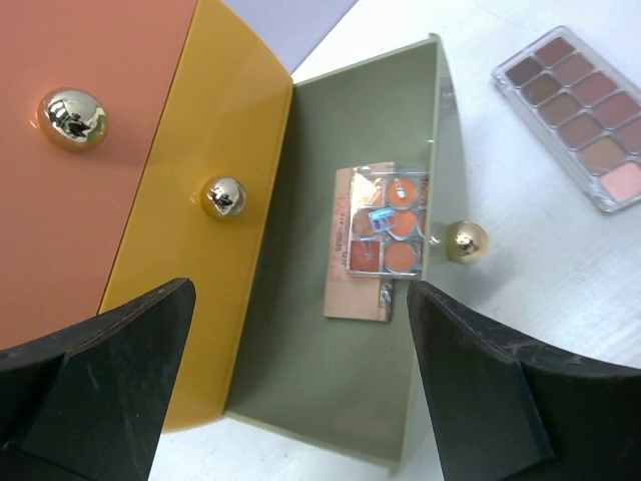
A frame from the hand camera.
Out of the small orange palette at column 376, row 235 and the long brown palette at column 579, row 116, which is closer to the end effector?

The small orange palette

